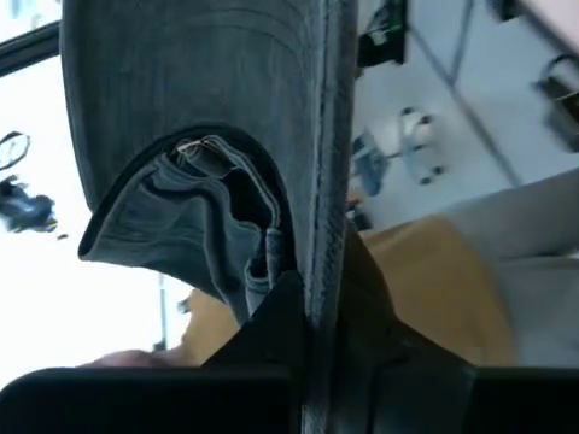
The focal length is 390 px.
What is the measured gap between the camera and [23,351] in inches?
101.44

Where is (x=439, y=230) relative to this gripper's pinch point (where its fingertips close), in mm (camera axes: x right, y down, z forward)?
(271, 6, 618)

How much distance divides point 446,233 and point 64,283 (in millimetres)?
3125

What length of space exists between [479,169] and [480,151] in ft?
0.452

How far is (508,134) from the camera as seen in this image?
87.70 inches

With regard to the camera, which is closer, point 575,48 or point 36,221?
point 575,48

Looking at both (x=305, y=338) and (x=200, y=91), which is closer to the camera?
(x=305, y=338)

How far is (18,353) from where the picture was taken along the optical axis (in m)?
2.544

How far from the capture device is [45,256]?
2897 mm

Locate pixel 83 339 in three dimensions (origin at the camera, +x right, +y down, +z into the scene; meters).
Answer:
(-1.654, 0.984, 3.009)

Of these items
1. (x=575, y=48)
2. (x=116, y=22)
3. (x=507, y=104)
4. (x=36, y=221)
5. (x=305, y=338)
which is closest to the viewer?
(x=305, y=338)

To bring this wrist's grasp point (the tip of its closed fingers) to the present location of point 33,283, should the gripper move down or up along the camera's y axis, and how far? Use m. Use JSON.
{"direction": "down", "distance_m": 0.480}

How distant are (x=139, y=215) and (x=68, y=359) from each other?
3297 mm

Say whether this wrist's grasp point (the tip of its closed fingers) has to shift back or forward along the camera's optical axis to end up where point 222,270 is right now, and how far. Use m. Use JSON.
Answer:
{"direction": "forward", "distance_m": 0.051}

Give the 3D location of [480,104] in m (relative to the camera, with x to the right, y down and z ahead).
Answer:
(1.172, -0.693, 2.437)

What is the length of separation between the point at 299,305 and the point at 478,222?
2.408 feet

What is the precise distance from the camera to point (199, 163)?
15.8 cm

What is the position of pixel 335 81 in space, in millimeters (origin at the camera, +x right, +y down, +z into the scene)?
(8, -25, 72)

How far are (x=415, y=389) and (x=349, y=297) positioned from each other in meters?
0.038

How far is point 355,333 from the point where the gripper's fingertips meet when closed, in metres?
0.041

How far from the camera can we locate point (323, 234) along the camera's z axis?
3.09 inches

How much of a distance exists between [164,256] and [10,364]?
121.87 inches

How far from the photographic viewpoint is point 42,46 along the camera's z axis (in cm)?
59.1

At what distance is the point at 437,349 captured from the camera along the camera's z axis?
0.064 meters

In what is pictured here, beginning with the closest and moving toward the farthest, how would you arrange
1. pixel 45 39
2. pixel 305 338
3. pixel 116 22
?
pixel 305 338, pixel 116 22, pixel 45 39

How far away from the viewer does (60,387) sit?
1.32 inches

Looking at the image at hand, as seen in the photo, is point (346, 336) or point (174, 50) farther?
point (174, 50)
